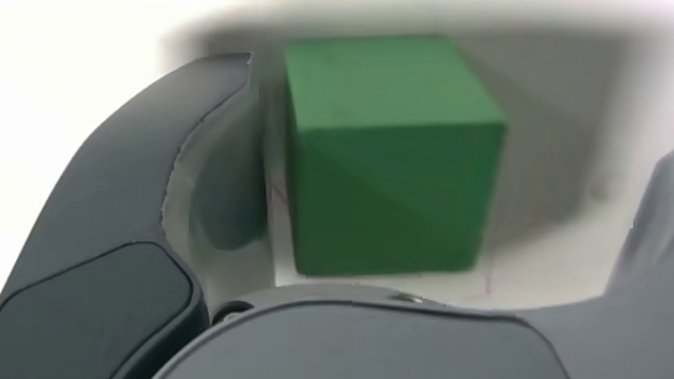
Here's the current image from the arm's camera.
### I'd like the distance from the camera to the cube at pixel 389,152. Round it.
The distance from the camera to the cube at pixel 389,152 is 11cm.

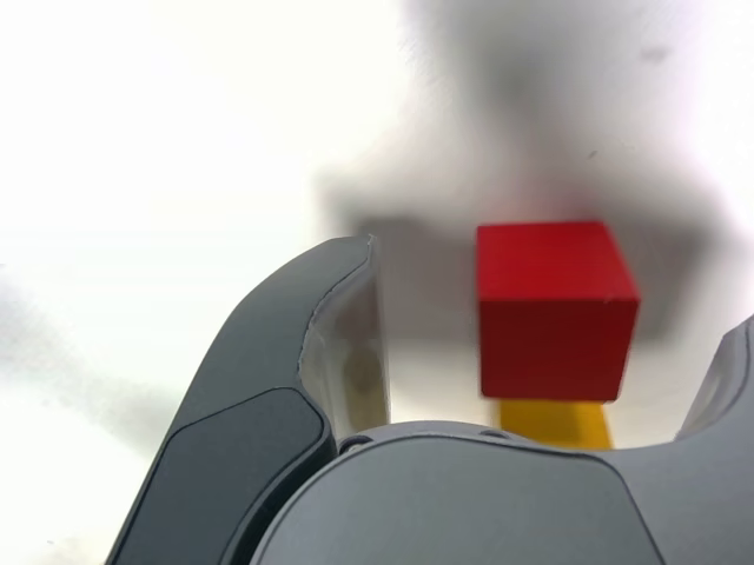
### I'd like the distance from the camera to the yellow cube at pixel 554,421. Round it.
The distance from the camera to the yellow cube at pixel 554,421 is 17cm.

